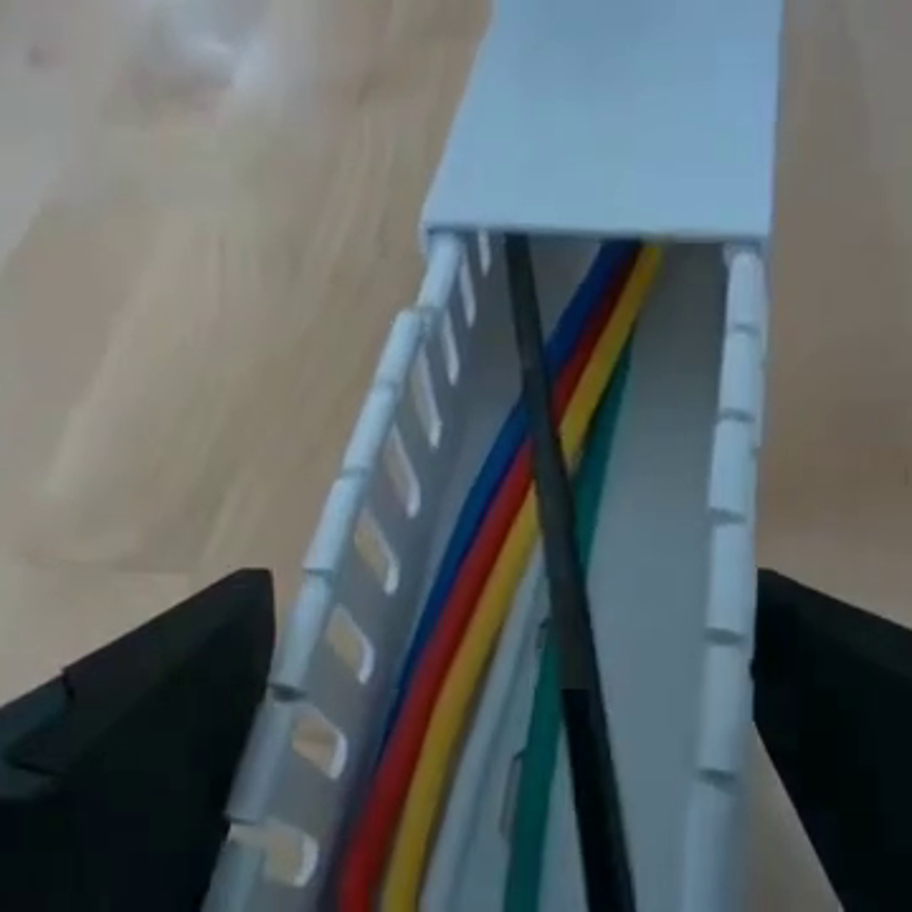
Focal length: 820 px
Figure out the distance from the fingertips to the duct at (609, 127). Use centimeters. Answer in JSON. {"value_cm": 7.5}
